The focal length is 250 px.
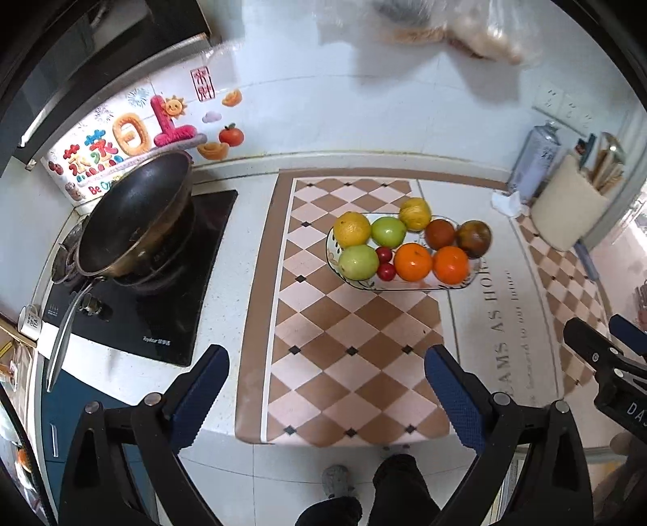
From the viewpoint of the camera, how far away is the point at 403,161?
0.533 meters

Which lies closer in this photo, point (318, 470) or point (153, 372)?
point (153, 372)

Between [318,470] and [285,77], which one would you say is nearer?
[285,77]

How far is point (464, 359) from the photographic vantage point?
329 mm

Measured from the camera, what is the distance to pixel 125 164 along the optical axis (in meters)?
0.491

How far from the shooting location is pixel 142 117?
0.385m

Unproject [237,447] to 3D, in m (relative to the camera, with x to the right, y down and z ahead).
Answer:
(-0.409, 0.800, 0.893)

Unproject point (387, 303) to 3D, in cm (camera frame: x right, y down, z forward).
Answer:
(9.8, 4.5, 38.6)

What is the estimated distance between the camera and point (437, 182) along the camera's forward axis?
530 millimetres

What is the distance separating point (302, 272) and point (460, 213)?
0.366m

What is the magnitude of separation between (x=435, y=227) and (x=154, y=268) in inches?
19.73

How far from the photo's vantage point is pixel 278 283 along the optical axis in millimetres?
415

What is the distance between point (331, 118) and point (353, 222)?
0.265m

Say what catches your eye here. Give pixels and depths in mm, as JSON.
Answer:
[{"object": "black wok", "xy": [134, 218], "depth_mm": 434}]

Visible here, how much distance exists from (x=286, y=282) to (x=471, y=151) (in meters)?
0.542

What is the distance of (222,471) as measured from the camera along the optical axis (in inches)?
32.52

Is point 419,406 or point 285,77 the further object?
point 285,77

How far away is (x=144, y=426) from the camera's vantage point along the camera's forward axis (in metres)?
0.053
